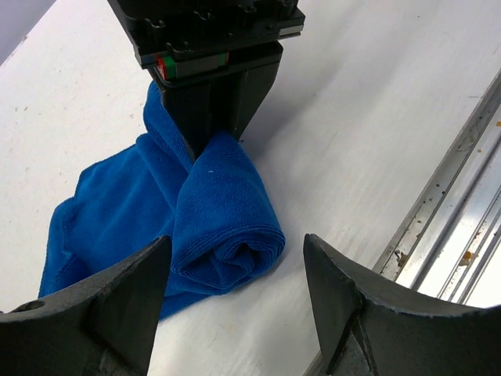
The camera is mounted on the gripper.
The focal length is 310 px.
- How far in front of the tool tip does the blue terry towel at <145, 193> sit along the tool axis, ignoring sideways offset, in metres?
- 0.074 metres.
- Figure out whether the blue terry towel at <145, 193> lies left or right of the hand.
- Left.
